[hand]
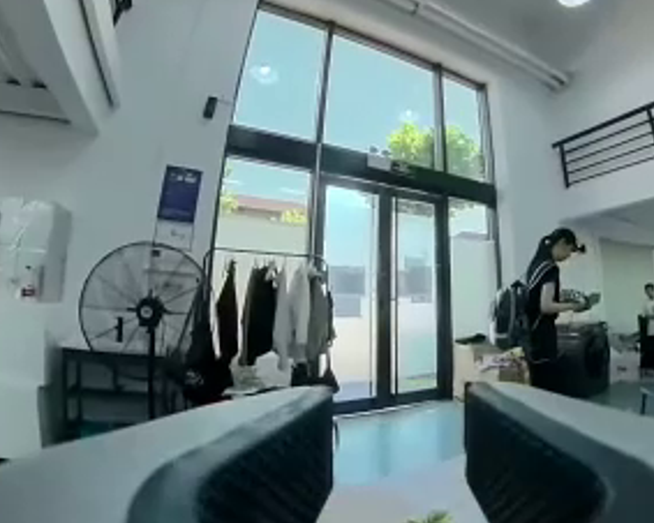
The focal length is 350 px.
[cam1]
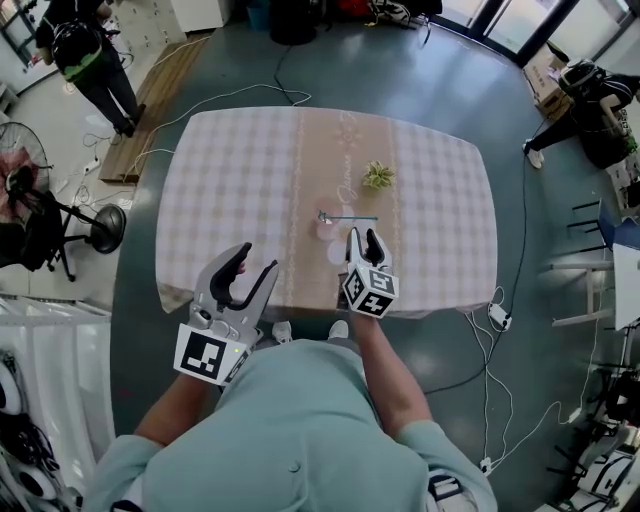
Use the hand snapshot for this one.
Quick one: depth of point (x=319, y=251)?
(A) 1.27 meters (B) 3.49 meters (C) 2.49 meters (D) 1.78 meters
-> B
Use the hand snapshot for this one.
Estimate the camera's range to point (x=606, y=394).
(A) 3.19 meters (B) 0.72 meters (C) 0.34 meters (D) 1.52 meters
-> A
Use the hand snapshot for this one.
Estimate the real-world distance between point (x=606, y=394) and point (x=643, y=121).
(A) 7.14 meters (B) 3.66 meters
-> B
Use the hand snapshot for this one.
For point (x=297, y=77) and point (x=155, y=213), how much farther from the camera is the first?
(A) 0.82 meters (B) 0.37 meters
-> A
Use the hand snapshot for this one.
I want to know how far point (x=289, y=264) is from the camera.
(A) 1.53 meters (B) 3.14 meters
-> B
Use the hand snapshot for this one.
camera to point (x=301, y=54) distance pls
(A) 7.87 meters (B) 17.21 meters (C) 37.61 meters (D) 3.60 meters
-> D
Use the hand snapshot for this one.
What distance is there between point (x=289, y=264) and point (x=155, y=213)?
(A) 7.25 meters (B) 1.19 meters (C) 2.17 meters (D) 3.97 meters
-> B
